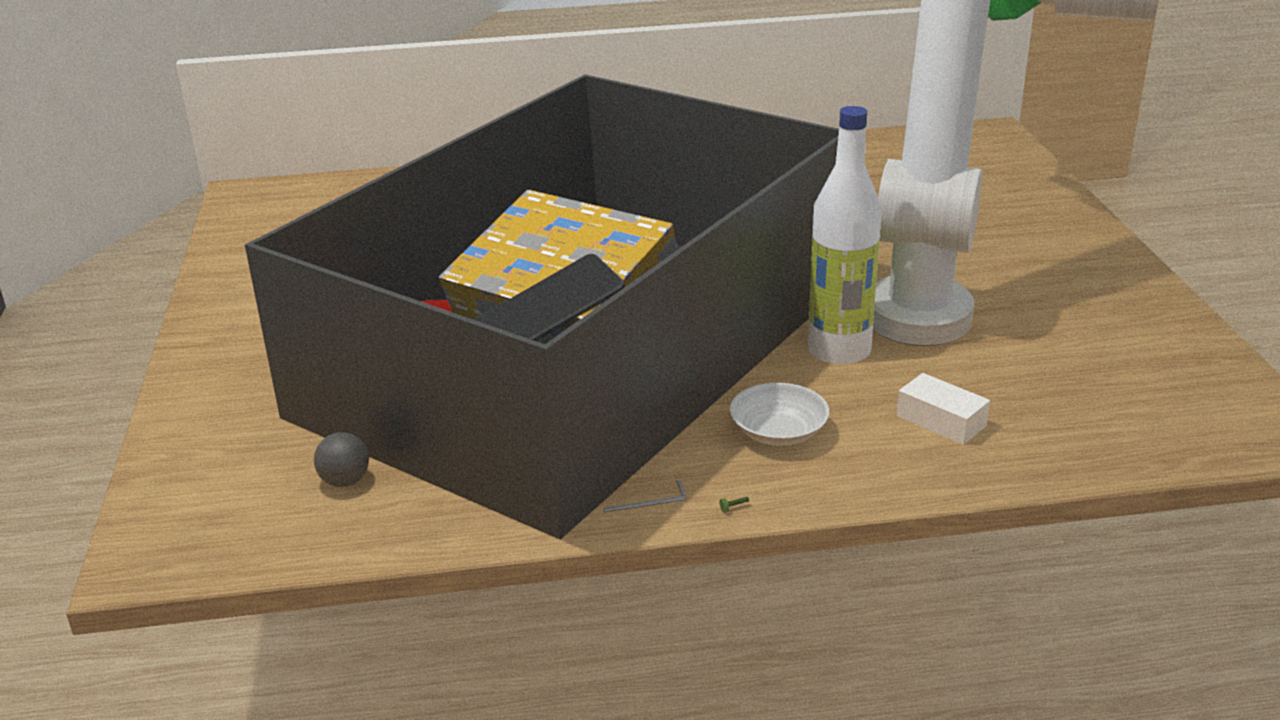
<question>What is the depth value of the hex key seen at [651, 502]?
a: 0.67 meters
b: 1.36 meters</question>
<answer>b</answer>
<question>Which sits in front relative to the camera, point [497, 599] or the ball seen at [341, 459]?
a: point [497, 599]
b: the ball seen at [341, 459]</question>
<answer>b</answer>
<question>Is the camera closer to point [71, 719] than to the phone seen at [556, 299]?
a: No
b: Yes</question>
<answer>a</answer>
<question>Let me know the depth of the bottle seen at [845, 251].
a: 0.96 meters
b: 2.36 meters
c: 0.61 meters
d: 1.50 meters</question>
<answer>d</answer>
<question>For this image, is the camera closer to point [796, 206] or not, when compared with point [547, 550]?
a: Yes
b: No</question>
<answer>b</answer>
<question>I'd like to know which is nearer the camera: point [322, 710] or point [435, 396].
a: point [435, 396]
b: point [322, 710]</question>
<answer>a</answer>
